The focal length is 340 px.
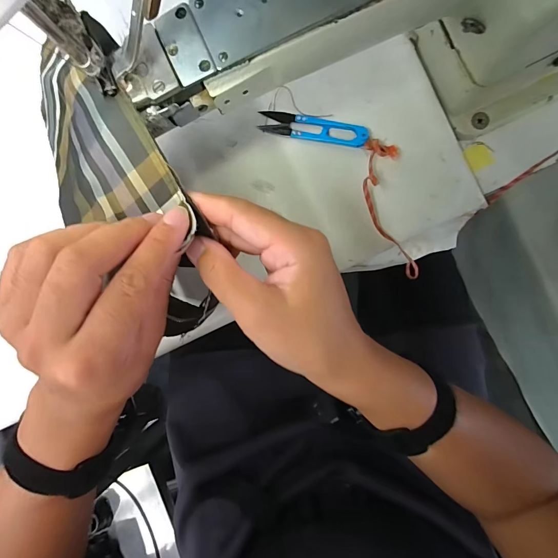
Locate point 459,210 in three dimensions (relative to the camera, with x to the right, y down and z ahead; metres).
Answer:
(0.162, -0.061, 0.301)

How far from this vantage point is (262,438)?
1.355ft

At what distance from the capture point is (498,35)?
218 mm

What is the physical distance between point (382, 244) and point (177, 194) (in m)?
0.20

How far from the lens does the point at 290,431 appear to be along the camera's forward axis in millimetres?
410

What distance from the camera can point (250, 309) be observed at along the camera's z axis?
0.608 feet

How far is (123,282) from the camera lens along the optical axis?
16.5cm

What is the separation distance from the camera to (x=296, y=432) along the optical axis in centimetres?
40.9

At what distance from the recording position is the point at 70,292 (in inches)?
6.13

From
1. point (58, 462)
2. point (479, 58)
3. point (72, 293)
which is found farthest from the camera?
point (479, 58)

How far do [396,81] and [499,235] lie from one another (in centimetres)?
38.9

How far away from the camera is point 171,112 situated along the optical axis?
20.1cm

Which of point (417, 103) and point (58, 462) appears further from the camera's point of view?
point (417, 103)

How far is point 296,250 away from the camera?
183 mm

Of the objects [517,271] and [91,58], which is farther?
[517,271]

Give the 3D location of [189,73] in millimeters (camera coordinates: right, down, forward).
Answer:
(-50, -115, 187)

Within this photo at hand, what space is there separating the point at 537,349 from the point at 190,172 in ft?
2.18

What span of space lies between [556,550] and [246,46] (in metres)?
0.38

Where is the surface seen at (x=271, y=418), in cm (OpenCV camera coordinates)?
(-0.9, 17.4, 41.7)

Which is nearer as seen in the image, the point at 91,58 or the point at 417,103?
the point at 91,58

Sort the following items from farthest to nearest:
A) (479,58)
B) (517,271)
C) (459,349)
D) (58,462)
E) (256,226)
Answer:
(517,271), (459,349), (479,58), (58,462), (256,226)

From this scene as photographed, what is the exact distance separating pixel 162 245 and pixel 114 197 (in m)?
0.06

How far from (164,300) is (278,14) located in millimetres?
172
